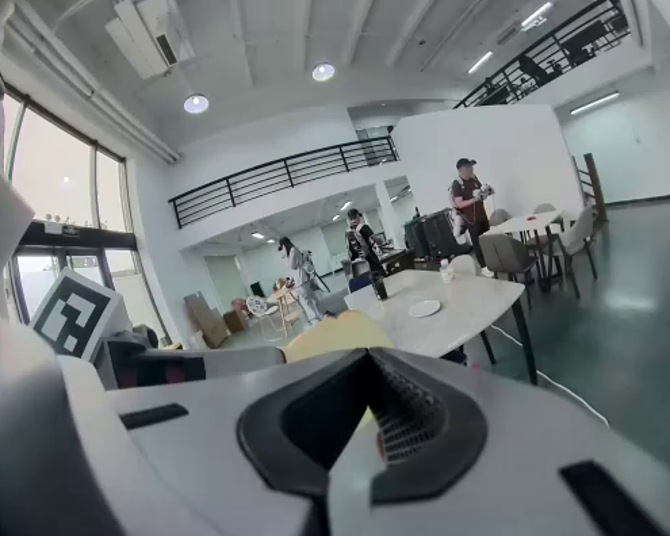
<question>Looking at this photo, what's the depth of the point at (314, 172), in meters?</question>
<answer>4.724 meters.</answer>
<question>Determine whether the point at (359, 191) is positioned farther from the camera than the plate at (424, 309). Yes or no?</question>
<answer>Yes.</answer>
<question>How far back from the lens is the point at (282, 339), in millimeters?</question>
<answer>3489 millimeters.</answer>
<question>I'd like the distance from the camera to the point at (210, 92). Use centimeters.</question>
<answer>371.4 centimeters.</answer>
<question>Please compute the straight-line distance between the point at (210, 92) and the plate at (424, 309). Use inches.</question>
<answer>248.3 inches.</answer>
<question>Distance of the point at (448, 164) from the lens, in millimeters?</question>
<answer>3299 millimeters.</answer>
